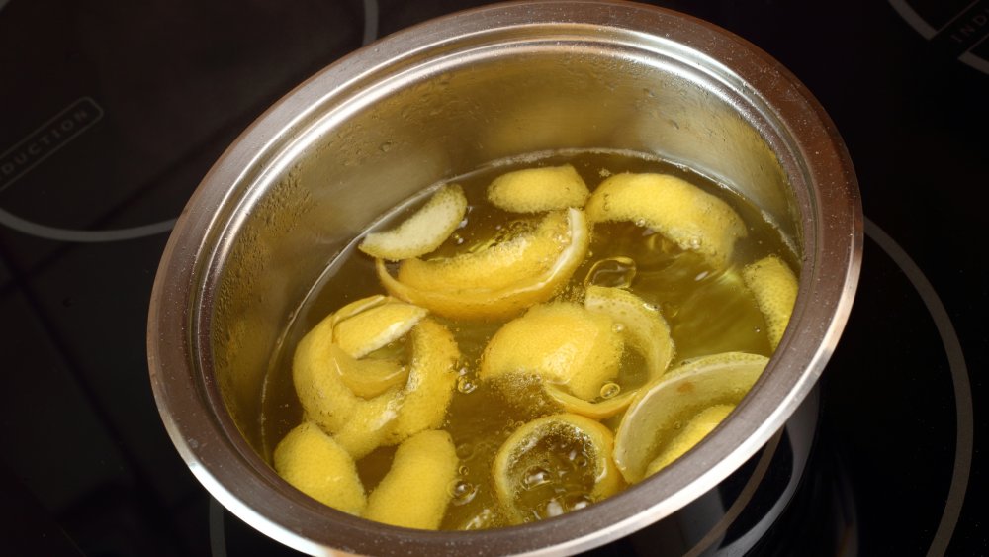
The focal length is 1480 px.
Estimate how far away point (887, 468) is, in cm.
37.8
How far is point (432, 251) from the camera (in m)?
0.45
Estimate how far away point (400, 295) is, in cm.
43.0
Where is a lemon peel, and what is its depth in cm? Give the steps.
Position in the image: (502, 295)
Edge pixels: (392, 295), (585, 253)
Span in the image = sqrt((585 - 392)^2 + (295 - 253)^2) = 198 px
True span ≈ 5.6 cm
Depth = focal length * true span / span in the image = 1480 * 5.6 / 198 = 41.9 cm
